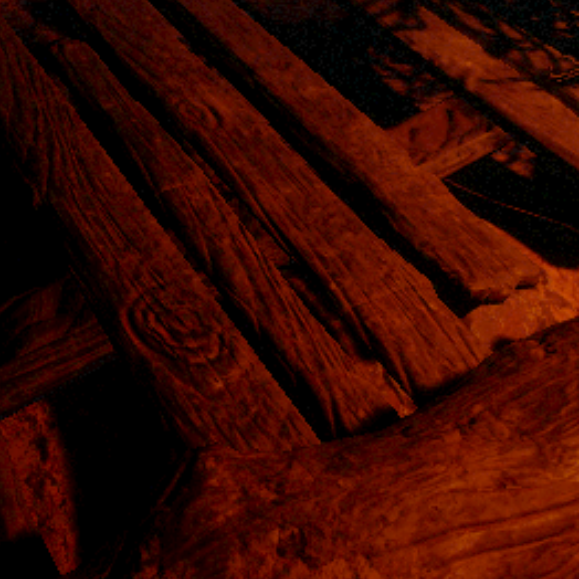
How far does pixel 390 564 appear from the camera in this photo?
3.12 ft

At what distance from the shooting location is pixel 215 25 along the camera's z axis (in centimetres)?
235

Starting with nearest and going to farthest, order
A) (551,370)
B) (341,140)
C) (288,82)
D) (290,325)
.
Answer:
(551,370)
(290,325)
(341,140)
(288,82)

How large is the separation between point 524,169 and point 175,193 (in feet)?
5.68

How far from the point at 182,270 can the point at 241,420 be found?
39cm

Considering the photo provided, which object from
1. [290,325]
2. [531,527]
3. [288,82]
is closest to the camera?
[531,527]

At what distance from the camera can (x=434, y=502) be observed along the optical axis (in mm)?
1021

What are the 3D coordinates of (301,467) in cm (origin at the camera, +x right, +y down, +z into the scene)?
(1, 25, 102)

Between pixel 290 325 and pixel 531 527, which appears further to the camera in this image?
pixel 290 325

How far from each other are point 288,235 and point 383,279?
0.24 metres

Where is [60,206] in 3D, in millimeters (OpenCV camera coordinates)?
(-548, -199, 1610)

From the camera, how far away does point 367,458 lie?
1.06m

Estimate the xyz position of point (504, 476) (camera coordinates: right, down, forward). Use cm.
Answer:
(29, 26, 110)

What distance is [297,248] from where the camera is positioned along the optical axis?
173 centimetres

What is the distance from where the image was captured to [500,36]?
2.75 meters

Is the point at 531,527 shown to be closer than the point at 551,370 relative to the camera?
Yes

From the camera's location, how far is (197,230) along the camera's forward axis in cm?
169

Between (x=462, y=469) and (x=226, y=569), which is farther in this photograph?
(x=462, y=469)

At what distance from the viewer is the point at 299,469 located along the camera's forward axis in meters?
1.02

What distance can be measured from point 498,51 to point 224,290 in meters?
1.63

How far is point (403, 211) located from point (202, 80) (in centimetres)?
73

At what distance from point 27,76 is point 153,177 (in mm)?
548

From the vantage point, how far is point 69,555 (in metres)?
1.28
